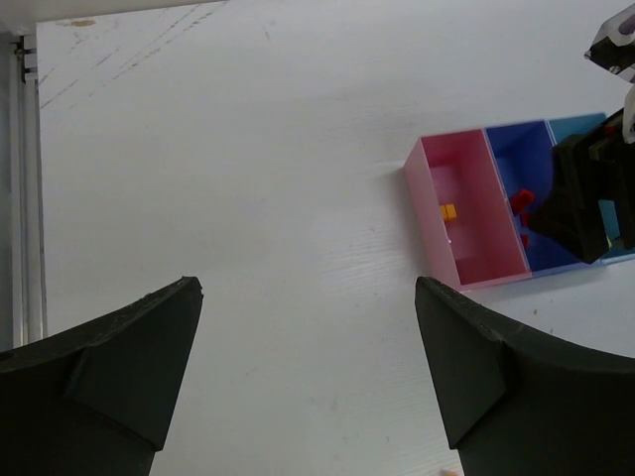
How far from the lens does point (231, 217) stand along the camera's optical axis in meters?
0.450

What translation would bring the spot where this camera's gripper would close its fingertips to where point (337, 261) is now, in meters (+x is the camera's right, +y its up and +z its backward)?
(0.026, -0.004, -0.294)

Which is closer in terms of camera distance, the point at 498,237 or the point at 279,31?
the point at 498,237

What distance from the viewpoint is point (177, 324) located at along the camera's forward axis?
12.7 centimetres

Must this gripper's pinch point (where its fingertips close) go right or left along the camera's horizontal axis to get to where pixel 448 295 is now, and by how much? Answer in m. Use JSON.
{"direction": "right", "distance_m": 0.045}

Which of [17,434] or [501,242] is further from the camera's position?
[501,242]

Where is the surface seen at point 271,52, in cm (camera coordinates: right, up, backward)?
(-6.5, 25.4, -51.2)

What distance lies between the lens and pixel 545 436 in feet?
0.214

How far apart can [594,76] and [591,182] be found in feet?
1.228

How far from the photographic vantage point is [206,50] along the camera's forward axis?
50.7 cm

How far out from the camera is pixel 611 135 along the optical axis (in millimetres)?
252

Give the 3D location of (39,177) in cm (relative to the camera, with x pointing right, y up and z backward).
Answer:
(-33.2, 7.9, -45.3)

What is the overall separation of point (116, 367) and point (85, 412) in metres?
0.013

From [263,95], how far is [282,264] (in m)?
0.221

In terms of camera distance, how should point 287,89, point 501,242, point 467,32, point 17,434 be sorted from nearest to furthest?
point 17,434
point 501,242
point 287,89
point 467,32

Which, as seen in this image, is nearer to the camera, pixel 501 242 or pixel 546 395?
pixel 546 395

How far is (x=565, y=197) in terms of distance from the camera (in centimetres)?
29.9

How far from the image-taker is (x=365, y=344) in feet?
1.383

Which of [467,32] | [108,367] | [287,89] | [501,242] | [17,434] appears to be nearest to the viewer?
[17,434]

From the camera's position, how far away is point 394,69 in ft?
1.691

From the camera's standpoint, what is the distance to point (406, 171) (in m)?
0.470

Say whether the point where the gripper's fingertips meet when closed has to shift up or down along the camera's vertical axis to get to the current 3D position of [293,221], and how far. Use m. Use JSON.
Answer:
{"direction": "up", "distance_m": 0.042}

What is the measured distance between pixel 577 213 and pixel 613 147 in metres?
0.051

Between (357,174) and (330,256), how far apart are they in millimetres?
109

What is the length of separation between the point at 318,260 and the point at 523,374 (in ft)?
1.228

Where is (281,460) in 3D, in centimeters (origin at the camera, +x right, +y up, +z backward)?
(-3.9, -21.8, -38.7)

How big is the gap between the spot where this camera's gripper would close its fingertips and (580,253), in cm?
26.5
